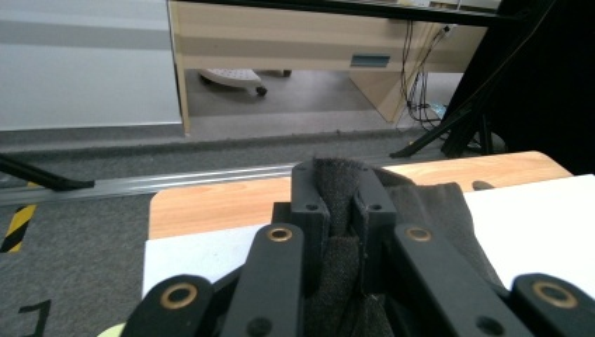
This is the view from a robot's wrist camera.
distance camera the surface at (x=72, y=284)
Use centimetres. Close to 87.2 centimetres.
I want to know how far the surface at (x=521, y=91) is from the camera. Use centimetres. I'd estimate 132.4 centimetres.
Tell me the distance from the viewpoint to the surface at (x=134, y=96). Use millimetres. 1229 millimetres.
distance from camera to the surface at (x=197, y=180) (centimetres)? Somewhere near 123.8 centimetres.
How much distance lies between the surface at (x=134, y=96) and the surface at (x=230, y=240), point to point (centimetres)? Approximately 111.5 centimetres.
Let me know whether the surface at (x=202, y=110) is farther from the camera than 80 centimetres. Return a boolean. True
